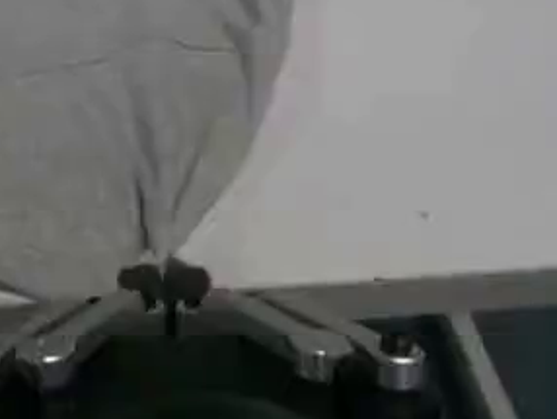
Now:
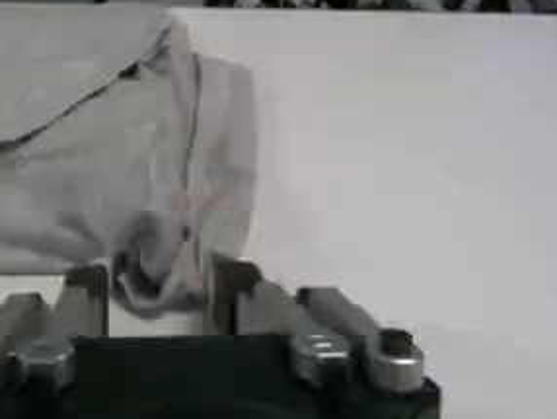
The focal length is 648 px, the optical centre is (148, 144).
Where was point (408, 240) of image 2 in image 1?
out of view
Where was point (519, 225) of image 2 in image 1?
out of view
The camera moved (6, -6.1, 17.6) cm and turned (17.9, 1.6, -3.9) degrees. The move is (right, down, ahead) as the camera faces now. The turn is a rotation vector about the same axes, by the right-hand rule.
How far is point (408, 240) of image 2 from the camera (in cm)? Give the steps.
Same point in image 1: out of view, so can't triangulate
Depth by eye ~ 26.2 cm
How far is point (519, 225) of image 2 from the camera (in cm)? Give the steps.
Same point in image 1: out of view, so can't triangulate
Depth by eye ~ 27.3 cm
